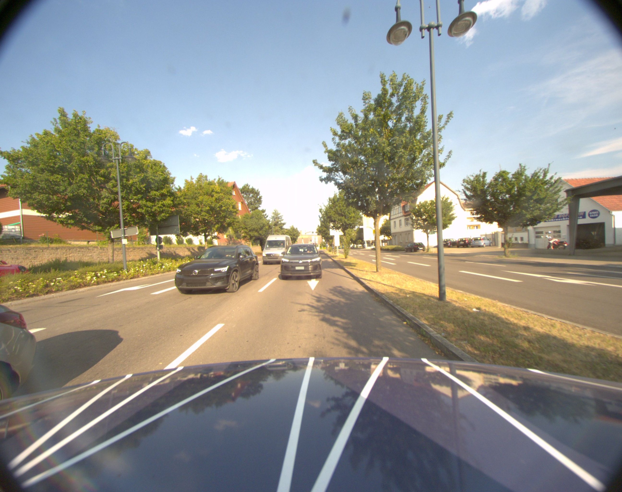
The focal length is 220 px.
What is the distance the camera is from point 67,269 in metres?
10.4

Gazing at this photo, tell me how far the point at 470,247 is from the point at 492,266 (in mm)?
24100

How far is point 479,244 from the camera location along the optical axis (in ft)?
101

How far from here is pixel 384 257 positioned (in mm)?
23735

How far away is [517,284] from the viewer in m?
7.81

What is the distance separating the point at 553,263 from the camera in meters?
13.4

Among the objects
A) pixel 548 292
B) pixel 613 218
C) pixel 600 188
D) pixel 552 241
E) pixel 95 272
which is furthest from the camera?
pixel 552 241

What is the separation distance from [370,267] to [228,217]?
51.0ft

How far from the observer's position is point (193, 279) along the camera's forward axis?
6.54m

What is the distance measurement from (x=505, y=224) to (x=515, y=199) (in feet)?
7.29

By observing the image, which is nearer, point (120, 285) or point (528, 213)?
point (120, 285)

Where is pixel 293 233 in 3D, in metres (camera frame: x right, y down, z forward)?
(-4.83, -3.97, 56.82)

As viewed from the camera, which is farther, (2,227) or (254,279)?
(2,227)

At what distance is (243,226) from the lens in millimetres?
30773

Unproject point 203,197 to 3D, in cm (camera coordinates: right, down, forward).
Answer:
(-996, -465, 2009)

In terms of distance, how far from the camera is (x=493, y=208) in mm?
18175

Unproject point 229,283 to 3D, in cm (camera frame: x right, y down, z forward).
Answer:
(-267, 112, 707)

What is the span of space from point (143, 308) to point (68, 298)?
13.2 ft

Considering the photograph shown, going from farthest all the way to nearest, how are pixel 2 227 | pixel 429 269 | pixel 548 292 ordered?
1. pixel 2 227
2. pixel 429 269
3. pixel 548 292

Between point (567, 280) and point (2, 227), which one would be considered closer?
point (567, 280)

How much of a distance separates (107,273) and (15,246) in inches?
543

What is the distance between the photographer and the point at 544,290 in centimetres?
682

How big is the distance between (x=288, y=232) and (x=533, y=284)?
50.5 meters
